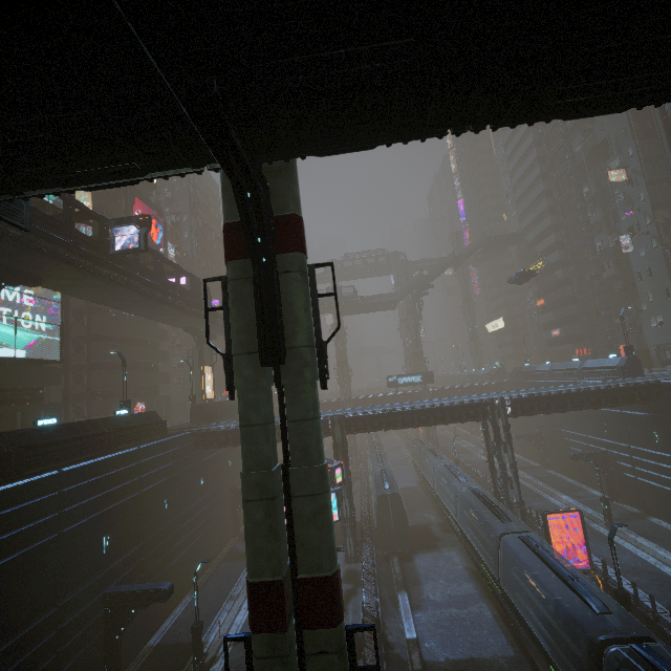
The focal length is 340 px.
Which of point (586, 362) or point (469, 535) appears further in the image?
point (586, 362)

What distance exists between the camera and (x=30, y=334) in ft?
87.6

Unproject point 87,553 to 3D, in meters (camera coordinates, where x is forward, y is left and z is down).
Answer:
(17.61, 13.01, 11.42)

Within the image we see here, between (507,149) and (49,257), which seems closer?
(49,257)

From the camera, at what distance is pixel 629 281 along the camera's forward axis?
4619 centimetres

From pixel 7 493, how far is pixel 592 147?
68.9 metres

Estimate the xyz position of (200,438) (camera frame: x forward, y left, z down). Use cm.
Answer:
(2933, 1178, 903)

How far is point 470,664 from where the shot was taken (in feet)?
59.4

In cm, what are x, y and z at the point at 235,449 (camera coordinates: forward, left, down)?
(3853, 1150, 1306)

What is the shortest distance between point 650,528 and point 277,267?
37660 millimetres

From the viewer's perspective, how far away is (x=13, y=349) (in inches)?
991

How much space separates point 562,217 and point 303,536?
62587 millimetres

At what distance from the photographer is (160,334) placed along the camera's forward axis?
1783 inches

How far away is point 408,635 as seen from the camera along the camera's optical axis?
64.3 feet

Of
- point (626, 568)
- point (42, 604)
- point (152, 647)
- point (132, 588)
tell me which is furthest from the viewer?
point (626, 568)

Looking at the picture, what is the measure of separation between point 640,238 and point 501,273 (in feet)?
123

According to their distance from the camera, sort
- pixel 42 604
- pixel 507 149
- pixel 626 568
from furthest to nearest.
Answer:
pixel 507 149 > pixel 626 568 > pixel 42 604

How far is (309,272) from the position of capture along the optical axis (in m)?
9.15

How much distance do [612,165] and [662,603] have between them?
49.2 metres

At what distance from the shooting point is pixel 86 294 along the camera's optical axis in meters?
24.9

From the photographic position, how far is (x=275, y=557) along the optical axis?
7934 millimetres

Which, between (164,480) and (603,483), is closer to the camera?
(164,480)

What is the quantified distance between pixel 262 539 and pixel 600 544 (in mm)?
31000
